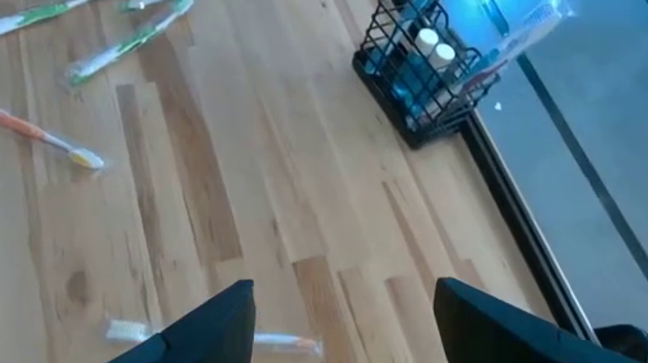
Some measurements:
To be in the horizontal centre of the wrist-camera image, the white cap seen at <427, 37> would need to be nudged to the left.
In image terms, the vertical direction the black rack seen at <430, 119> must move to reach the white cap seen at <427, 37> is up.
Best lateral move for the gripper to clear the black rack seen at <430, 119>: left.
